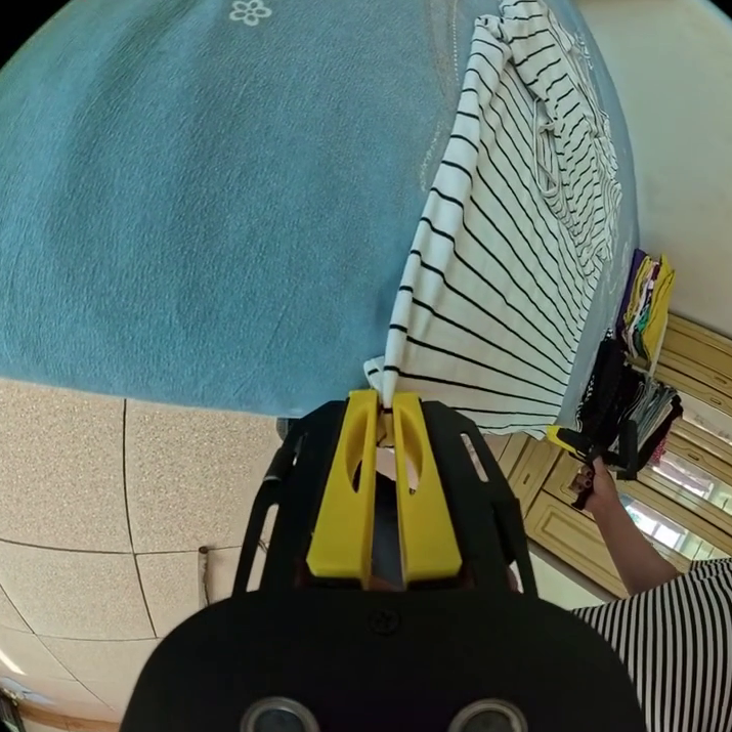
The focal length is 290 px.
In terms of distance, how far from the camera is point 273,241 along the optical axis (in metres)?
0.139

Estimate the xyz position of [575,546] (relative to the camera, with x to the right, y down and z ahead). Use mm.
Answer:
(1583, 1313, 1508)

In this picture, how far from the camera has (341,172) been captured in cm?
14.7

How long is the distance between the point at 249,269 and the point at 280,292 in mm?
21

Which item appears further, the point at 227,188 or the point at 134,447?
the point at 134,447

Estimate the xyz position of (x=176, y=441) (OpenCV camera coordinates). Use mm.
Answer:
(-526, 191, 678)

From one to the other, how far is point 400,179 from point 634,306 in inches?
54.76

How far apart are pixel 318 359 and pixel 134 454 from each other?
764 millimetres

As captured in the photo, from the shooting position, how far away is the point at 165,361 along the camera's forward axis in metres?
0.126

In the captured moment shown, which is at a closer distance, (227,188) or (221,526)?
(227,188)

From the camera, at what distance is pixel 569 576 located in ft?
4.695

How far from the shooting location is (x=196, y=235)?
0.114 metres

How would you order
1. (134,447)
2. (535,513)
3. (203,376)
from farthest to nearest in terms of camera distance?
(535,513), (134,447), (203,376)

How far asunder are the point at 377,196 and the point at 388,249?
0.035 m

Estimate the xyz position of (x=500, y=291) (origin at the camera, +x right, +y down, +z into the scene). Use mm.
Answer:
(140, -82, 281)

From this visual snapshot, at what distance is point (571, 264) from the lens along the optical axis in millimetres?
404

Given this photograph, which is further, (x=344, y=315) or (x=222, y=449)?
(x=222, y=449)

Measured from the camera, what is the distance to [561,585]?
1.431m

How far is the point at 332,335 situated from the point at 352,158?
109 mm

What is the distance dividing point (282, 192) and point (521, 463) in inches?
98.04

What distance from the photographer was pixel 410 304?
18.4 cm

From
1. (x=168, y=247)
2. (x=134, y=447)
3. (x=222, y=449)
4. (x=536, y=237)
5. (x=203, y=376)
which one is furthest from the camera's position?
(x=222, y=449)

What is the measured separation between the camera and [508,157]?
23.1cm
